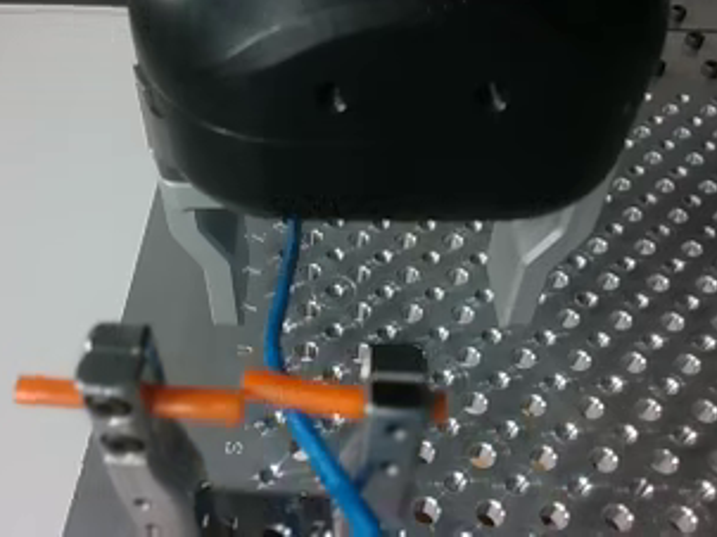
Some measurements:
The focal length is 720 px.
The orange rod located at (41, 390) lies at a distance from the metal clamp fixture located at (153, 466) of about 1.3 cm.
